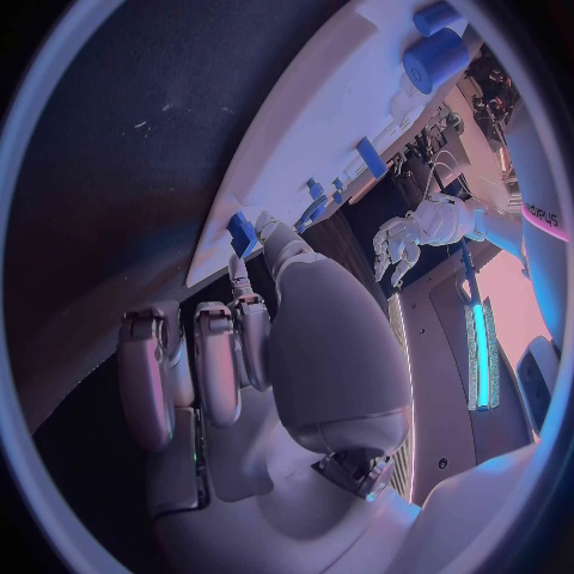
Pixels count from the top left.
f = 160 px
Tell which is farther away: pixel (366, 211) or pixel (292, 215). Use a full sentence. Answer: Between pixel (366, 211) and pixel (292, 215), the one lying at greater depth is pixel (366, 211).
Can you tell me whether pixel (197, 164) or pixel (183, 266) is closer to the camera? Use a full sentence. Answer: Between pixel (197, 164) and pixel (183, 266), the one more in the foreground is pixel (197, 164).
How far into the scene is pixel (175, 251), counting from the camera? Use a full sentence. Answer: The distance from the camera to pixel (175, 251) is 11.0 centimeters.
